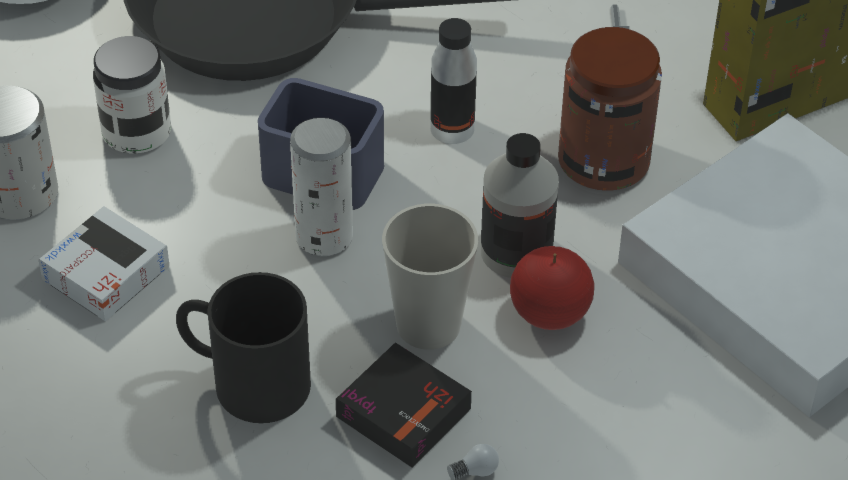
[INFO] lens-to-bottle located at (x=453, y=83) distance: 1.89 m.
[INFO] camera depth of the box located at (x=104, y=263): 1.81 m.
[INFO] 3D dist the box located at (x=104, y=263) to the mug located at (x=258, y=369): 0.22 m.
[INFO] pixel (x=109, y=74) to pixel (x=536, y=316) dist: 0.46 m.
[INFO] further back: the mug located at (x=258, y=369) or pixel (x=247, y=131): Pixel (x=247, y=131).
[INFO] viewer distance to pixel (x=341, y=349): 1.78 m.
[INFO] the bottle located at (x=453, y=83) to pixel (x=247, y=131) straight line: 0.22 m.
